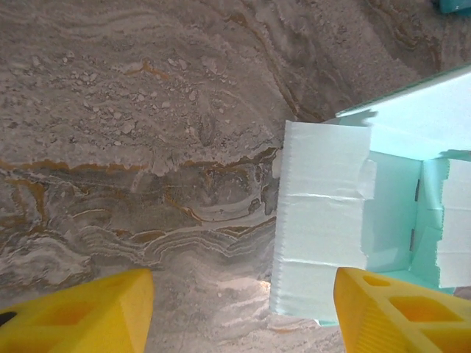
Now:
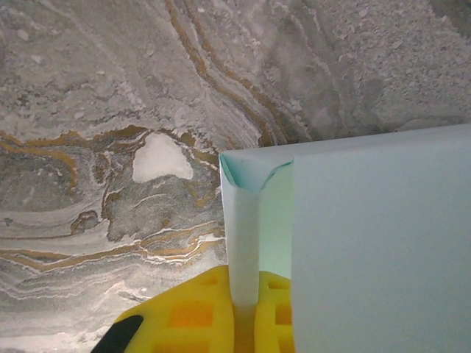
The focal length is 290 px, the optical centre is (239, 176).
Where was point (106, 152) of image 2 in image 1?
[259, 164]
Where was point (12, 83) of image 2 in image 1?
[218, 135]
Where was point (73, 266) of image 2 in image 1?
[251, 233]
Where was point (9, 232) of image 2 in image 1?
[222, 217]
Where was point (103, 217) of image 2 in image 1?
[261, 201]
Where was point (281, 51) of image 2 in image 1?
[327, 94]
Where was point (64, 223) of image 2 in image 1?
[245, 208]
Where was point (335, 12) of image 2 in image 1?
[347, 68]
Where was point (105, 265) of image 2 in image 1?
[265, 229]
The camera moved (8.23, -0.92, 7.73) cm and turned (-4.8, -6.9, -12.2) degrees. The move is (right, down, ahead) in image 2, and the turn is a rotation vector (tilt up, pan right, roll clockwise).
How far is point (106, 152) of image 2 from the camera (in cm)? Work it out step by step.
Match in image 1: (259, 164)
Lens distortion: small
With the camera's turn undone = (259, 164) rotated by (4.8, 6.9, 12.2) degrees = (299, 148)
Parallax in x = 299 - 106 = 193 px
Pixels from centre = 299 - 239 = 60 px
Depth = (focal length · move right - pixels from centre · move ahead) / parallax = (290 · 8.23 - 60 · 7.73) / 193 = (2386.7 - 463.8) / 193 = 1922.9 / 193 = 10.0 cm
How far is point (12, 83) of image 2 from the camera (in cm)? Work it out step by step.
Match in image 1: (218, 135)
Lens distortion: small
With the camera's turn undone = (218, 135) rotated by (4.8, 6.9, 12.2) degrees = (265, 110)
Parallax in x = 265 - 12 = 253 px
Pixels from centre = 265 - 239 = 26 px
Depth = (focal length · move right - pixels from centre · move ahead) / parallax = (290 · 8.23 - 26 · 7.73) / 253 = (2386.7 - 200.98) / 253 = 2185.72 / 253 = 8.6 cm
